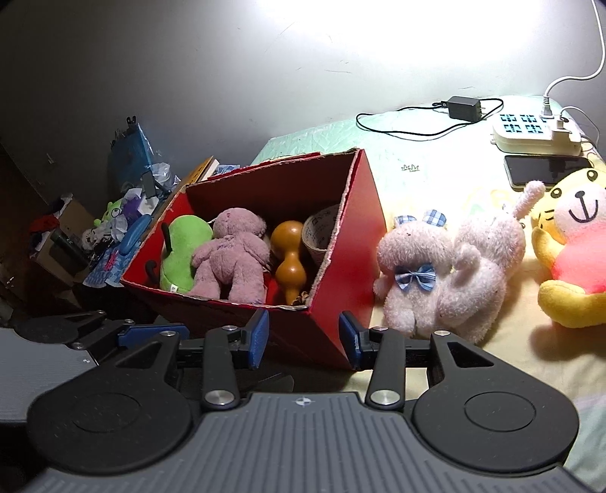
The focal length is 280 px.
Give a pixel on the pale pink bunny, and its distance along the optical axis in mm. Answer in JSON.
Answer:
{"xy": [419, 266], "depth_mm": 257}

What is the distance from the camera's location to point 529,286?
0.232 metres

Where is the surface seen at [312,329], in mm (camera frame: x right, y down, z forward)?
(5, 61, 199)

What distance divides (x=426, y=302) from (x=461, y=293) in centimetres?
4.1

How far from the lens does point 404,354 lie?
0.078 meters

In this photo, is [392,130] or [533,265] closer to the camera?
[533,265]

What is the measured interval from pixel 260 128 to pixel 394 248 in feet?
2.052

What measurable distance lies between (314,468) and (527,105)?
27.28 inches

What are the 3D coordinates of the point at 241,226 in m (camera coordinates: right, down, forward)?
(-0.081, -0.025, 0.355)

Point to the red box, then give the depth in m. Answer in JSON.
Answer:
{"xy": [352, 243], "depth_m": 0.246}

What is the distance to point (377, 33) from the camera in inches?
18.38

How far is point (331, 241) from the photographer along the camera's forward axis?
0.699ft

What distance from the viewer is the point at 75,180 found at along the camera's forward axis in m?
1.239

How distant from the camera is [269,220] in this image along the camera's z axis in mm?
417

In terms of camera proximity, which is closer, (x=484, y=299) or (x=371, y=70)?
(x=484, y=299)

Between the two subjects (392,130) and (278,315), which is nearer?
(278,315)

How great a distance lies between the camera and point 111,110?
79.5 cm

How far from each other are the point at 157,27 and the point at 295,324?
2.778 ft

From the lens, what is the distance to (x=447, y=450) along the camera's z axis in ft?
0.122
